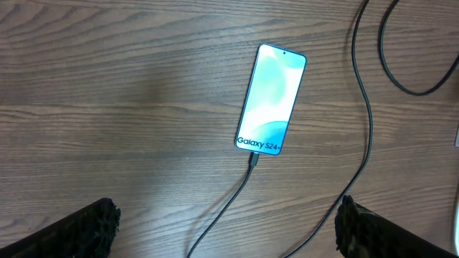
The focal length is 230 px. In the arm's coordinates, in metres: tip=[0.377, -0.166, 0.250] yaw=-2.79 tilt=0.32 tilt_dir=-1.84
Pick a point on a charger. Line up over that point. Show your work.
Charger: at (371, 125)
Spot straight below the gripper: (195, 118)
Error right in the picture ≈ 0.285 m
Error up in the picture ≈ -0.013 m
Picture right, in the arm's axes = (cos(yaw), sin(yaw)) = (cos(-2.79), sin(-2.79)) = (-0.939, -0.344)
Picture up, in the arm's axes = (-sin(yaw), cos(yaw)) = (0.344, -0.939)
Move = error right · picture right + error up · picture up = 0.285 · (-0.939, -0.344) + (-0.013) · (0.344, -0.939) = (-0.272, -0.086) m
Target = tip + move = (0.377, -0.166) + (-0.272, -0.086) = (0.105, -0.252) m
Length of the move = √((-0.272)² + (-0.086)²) = 0.285 m
Already lined up (within 0.02 m)? 0.285 ≥ 0.02, so no
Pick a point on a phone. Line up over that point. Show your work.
Phone: at (272, 99)
Spot straight below the gripper: (195, 118)
Error right in the picture ≈ 0.113 m
Error up in the picture ≈ 0.029 m
Picture right, in the arm's axes = (cos(yaw), sin(yaw)) = (cos(-2.79), sin(-2.79)) = (-0.939, -0.344)
Picture up, in the arm's axes = (-sin(yaw), cos(yaw)) = (0.344, -0.939)
Move = error right · picture right + error up · picture up = 0.113 · (-0.939, -0.344) + 0.029 · (0.344, -0.939) = (-0.096, -0.066) m
Target = tip + move = (0.377, -0.166) + (-0.096, -0.066) = (0.281, -0.232) m
Length of the move = √((-0.096)² + (-0.066)²) = 0.116 m
Already lined up (within 0.02 m)? 0.116 ≥ 0.02, so no
